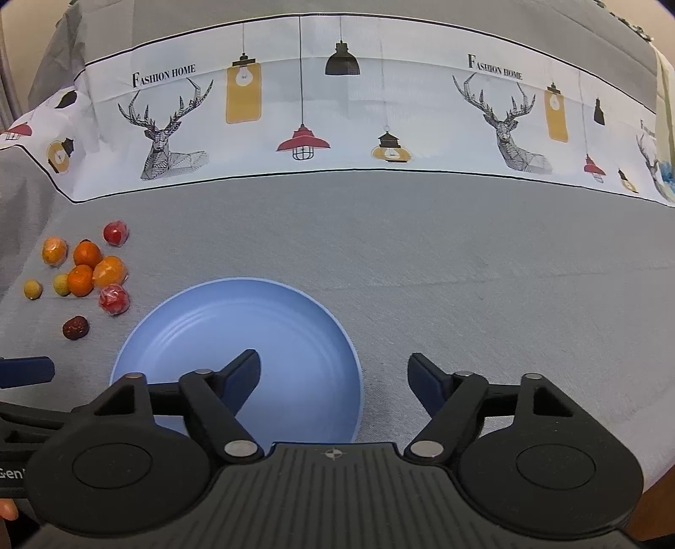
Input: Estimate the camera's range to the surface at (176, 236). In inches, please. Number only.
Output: 13.6
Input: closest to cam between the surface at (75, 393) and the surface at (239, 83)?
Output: surface at (75, 393)
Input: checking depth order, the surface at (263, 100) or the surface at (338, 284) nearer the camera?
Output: surface at (338, 284)
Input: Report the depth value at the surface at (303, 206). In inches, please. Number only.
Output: 14.9
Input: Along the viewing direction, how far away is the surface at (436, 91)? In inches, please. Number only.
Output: 18.1
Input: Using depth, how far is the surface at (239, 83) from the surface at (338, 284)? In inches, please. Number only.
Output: 15.9
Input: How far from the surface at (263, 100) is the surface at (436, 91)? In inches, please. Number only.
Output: 11.8
